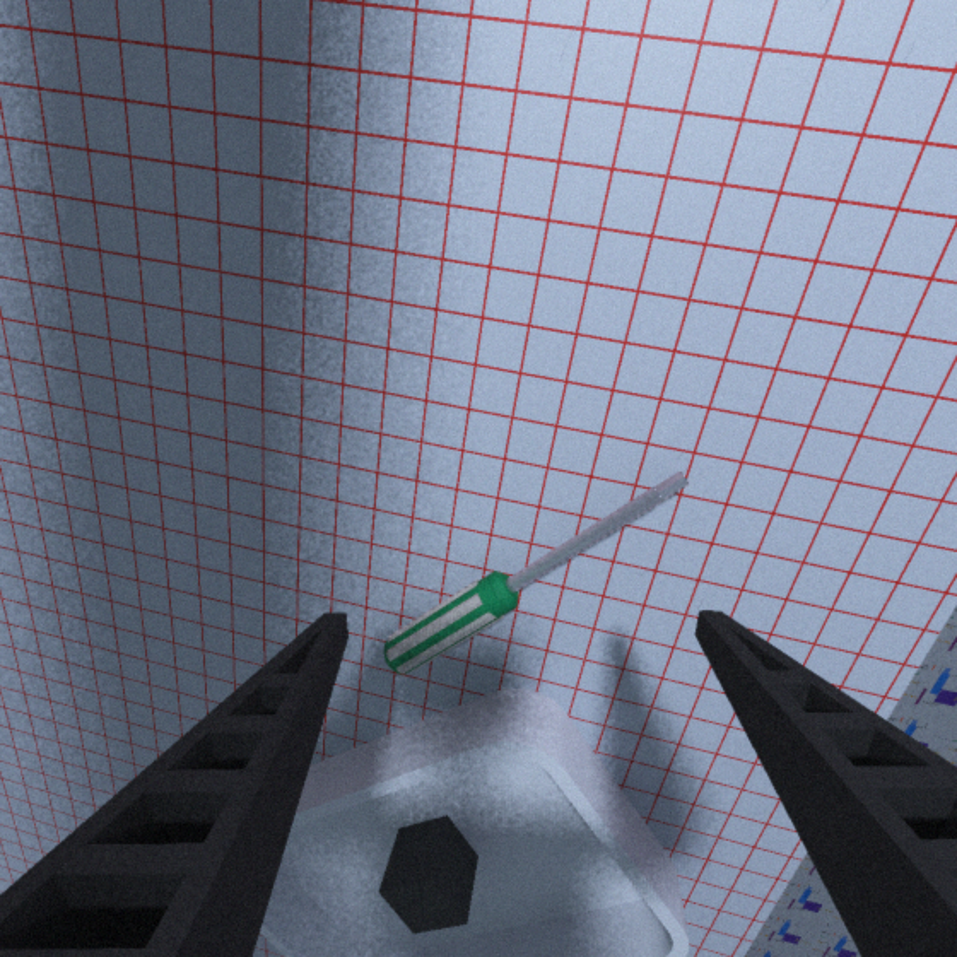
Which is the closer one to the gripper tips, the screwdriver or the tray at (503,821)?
The nearer one: the screwdriver.
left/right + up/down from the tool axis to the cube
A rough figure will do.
Just 3 cm to the left and 18 cm down.
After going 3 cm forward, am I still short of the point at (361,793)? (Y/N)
Y
